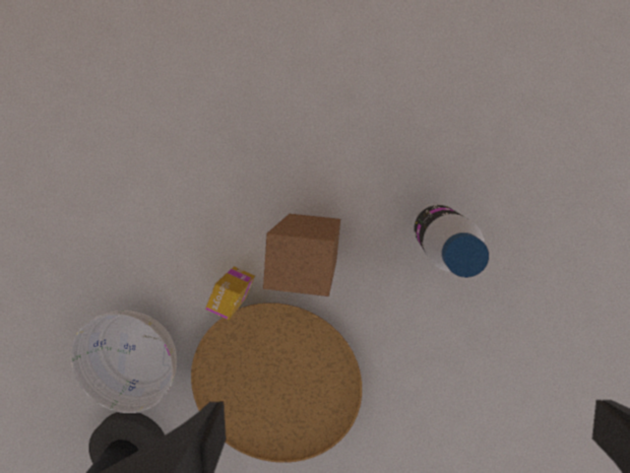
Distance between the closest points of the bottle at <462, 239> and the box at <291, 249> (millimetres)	71 mm
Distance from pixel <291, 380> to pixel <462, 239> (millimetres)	268 mm
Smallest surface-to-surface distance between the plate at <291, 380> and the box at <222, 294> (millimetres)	5 mm
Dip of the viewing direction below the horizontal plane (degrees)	77°
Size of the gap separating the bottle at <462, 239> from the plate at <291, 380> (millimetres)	124 mm
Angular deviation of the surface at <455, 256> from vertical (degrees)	90°
